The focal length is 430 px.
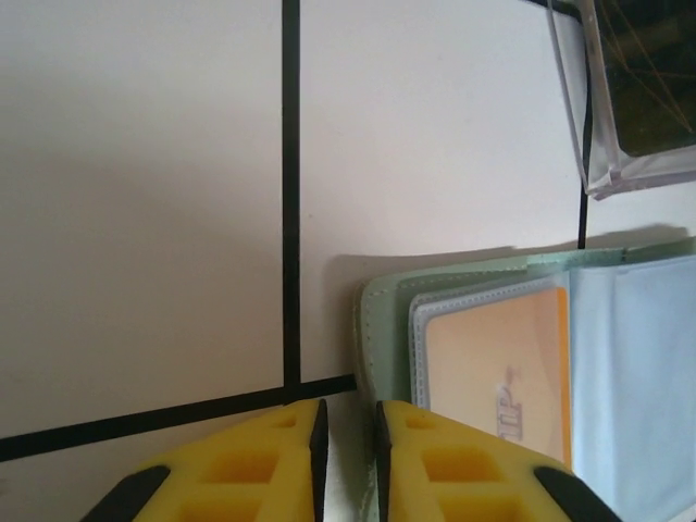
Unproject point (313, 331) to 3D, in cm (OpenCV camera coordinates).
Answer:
(-0.7, 1.5, 9.5)

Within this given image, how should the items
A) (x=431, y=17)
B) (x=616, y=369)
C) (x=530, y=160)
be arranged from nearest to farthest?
(x=431, y=17)
(x=530, y=160)
(x=616, y=369)

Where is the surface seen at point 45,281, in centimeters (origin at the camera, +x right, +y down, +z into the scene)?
(-4.9, 0.3, 7.0)

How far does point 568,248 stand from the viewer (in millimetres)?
135

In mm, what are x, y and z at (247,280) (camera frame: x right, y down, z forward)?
(-20, 3, 86)

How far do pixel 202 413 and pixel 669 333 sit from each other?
0.175 meters

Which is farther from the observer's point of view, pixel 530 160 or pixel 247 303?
pixel 530 160

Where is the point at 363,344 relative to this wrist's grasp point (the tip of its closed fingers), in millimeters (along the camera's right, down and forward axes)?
(3, -16, 6)

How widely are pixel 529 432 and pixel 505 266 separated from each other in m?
0.050

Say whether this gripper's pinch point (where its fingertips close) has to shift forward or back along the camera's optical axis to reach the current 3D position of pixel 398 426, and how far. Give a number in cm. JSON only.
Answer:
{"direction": "back", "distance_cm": 1.7}

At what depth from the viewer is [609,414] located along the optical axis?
0.152m

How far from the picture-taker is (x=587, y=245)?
140mm

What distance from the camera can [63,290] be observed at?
0.071 meters

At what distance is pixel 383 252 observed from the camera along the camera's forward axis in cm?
10.2

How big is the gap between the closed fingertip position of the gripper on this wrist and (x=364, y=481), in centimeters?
2.3

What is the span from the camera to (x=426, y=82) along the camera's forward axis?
0.339ft

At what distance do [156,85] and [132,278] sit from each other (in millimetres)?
35

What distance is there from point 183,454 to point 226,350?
2.2 centimetres

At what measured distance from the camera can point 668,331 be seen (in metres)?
0.166

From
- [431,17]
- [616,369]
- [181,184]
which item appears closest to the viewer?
[181,184]

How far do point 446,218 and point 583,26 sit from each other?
7.5cm

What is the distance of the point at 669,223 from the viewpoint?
0.163m

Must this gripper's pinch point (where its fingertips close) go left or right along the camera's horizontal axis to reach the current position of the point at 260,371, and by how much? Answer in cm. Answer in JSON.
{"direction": "left", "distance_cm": 1.9}

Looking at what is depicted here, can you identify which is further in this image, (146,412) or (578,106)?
(578,106)

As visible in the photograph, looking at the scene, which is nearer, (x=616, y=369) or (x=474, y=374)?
(x=474, y=374)

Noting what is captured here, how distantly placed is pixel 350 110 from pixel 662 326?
14.9cm

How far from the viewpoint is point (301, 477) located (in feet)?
0.202
